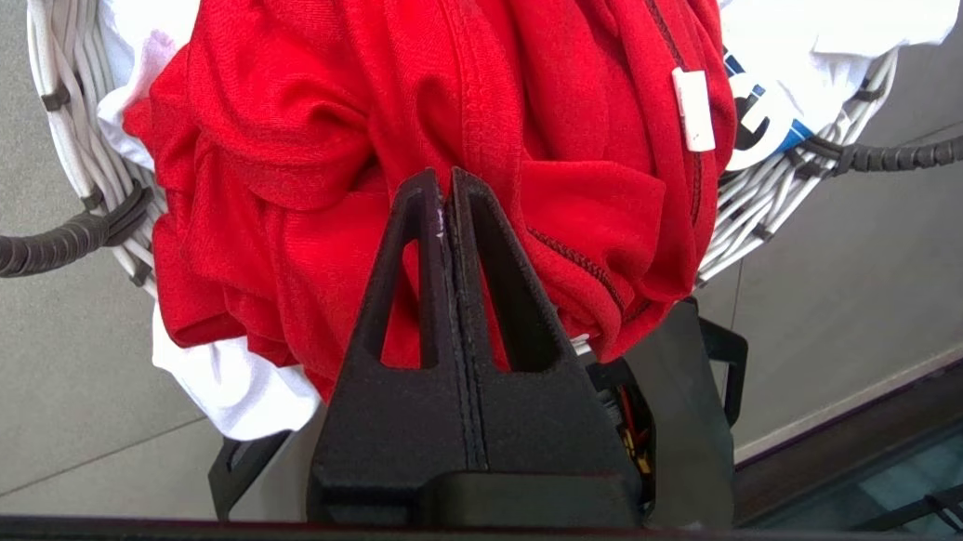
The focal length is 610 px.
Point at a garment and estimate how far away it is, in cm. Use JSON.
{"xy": [455, 19], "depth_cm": 14.2}
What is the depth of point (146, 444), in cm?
77.1
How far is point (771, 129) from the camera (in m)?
0.252
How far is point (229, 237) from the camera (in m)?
0.179
